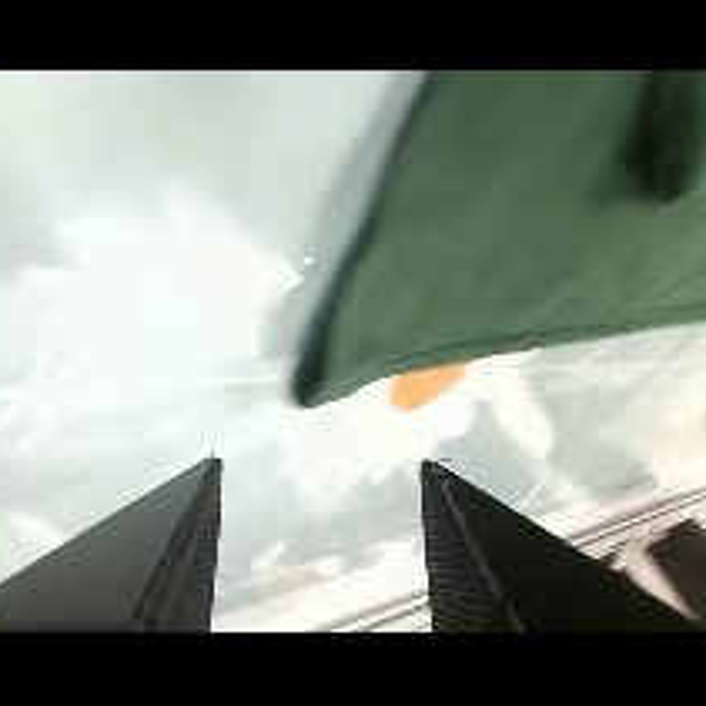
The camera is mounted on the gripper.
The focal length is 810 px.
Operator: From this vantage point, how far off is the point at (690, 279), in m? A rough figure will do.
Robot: Approx. 0.35 m
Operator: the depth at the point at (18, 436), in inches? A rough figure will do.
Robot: Approx. 7 in
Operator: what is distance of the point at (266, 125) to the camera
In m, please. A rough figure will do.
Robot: Approx. 0.16 m
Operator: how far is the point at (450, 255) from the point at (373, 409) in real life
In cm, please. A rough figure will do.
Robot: Approx. 6 cm
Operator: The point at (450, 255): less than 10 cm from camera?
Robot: No
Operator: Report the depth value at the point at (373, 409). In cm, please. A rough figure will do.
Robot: Approx. 27 cm
